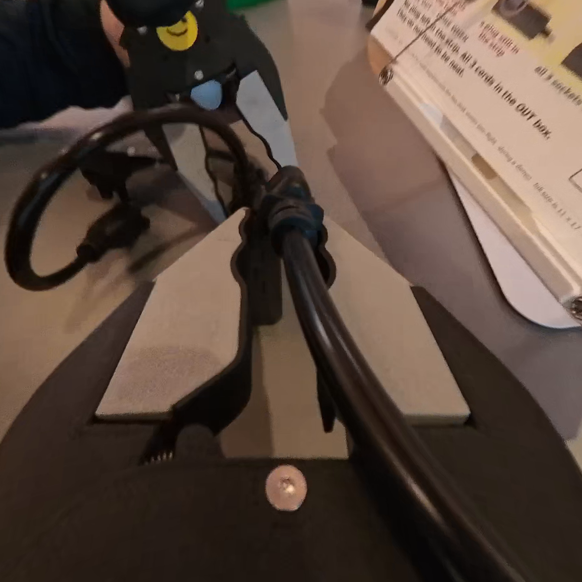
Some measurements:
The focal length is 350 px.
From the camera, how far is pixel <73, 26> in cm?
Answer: 25.4 cm
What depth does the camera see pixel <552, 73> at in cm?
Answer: 17.2 cm
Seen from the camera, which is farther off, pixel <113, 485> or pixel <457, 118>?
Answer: pixel <457, 118>
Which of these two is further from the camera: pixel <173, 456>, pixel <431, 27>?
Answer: pixel <431, 27>
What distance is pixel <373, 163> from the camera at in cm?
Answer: 32.2 cm
